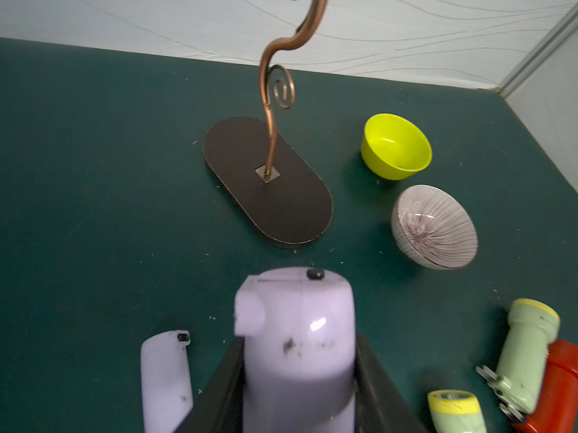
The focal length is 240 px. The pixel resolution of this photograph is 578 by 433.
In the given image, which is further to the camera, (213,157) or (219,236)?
(213,157)

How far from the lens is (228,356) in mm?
84

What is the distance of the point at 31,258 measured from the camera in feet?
0.840

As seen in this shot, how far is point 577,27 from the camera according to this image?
50.8 centimetres

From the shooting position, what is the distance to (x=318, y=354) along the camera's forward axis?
71 millimetres

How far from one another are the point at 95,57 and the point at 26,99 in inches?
4.52

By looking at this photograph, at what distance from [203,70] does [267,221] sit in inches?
11.81

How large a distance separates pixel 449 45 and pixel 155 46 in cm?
59.7

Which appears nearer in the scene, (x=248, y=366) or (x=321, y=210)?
(x=248, y=366)

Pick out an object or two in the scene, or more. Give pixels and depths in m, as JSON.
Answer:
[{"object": "lavender flashlight", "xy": [293, 300], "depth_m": 0.073}, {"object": "striped bowl", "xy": [434, 226], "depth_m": 0.344}]

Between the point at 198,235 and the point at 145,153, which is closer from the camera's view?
the point at 198,235

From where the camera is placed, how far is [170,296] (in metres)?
0.265

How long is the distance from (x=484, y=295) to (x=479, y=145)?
12.42 inches

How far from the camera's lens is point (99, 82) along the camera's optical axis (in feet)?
1.217

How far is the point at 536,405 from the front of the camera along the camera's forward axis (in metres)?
0.254

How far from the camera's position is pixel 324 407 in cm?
7.3

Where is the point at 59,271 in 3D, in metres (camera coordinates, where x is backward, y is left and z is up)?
(-0.256, 0.233, -0.052)

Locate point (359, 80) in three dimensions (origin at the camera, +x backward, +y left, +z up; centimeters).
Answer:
(-51.3, -15.2, 27.6)
